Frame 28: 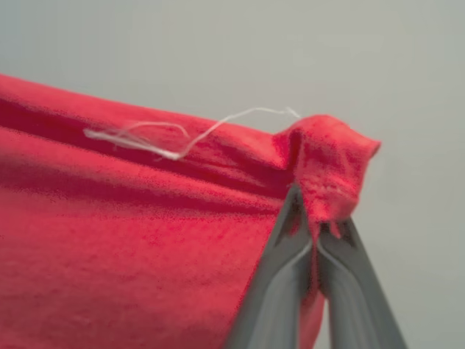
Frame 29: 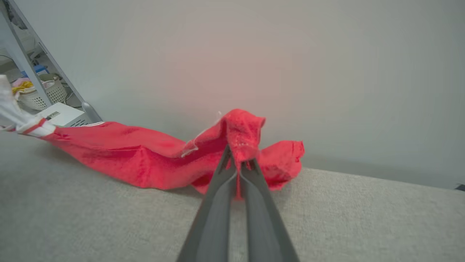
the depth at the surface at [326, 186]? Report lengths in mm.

207 mm

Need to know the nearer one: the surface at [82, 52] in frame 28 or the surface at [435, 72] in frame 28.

the surface at [435, 72] in frame 28

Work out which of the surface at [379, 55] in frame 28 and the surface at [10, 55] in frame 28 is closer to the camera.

the surface at [379, 55] in frame 28

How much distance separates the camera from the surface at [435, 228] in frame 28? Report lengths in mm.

392 mm

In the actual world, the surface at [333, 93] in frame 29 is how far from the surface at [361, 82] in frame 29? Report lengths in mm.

39 mm

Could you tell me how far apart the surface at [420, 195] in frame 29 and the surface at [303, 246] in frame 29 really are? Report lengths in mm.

158 mm

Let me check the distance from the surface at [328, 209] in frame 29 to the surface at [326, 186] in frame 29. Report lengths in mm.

30 mm

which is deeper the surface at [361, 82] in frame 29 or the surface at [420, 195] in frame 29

the surface at [361, 82] in frame 29

